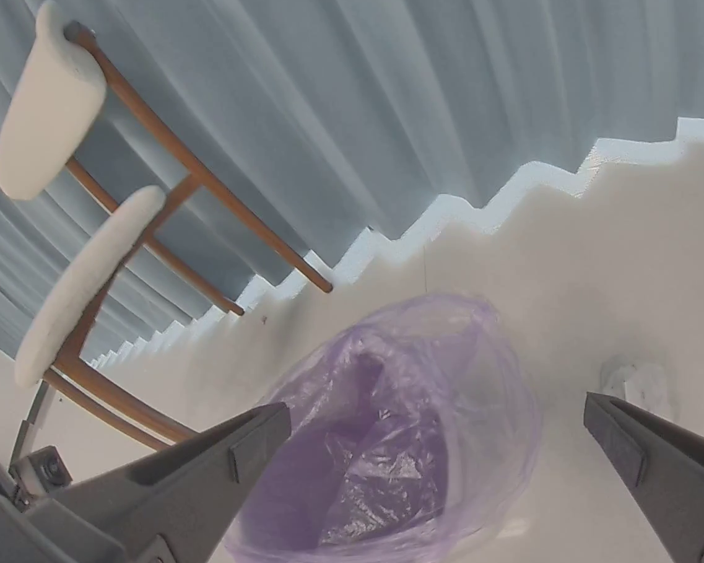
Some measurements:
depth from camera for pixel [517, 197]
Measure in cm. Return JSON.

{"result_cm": 60.8}

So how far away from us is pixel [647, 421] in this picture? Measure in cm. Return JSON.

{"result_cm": 5.5}

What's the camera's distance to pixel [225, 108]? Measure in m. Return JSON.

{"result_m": 0.550}

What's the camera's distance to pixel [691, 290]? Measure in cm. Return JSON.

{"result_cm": 29.1}

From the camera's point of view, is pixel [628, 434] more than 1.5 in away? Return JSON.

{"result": true}

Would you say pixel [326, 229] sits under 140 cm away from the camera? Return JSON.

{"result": true}

